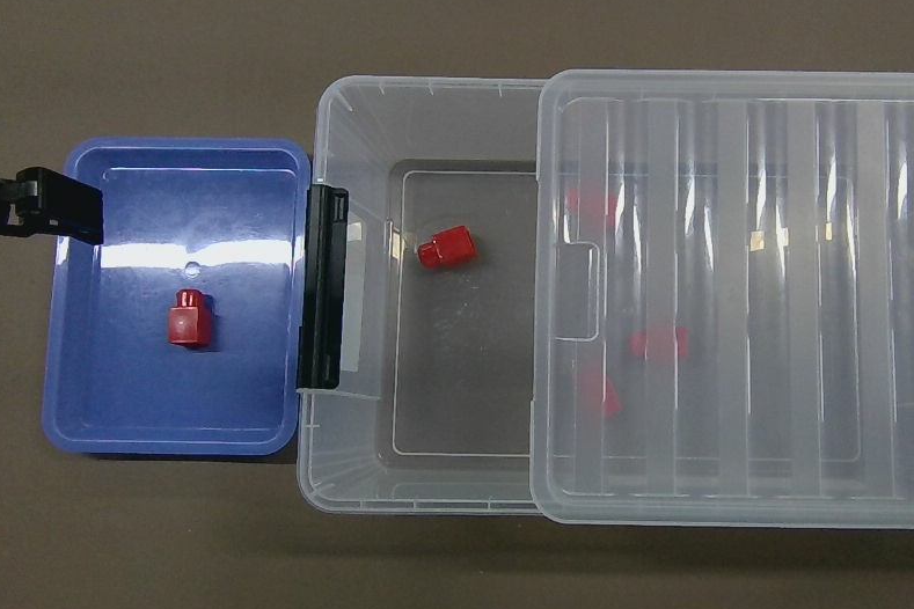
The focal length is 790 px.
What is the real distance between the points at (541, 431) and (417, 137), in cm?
39.4
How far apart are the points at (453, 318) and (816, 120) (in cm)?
41.4
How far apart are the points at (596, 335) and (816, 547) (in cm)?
36.6
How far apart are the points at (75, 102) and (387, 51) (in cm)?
35.1
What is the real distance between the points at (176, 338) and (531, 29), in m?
0.506
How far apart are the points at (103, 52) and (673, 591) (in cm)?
85.8
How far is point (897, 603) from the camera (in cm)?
81.8
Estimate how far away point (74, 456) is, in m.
0.833
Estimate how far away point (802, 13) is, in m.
0.894
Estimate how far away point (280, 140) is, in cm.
85.9
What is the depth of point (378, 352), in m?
0.848
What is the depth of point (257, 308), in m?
0.850
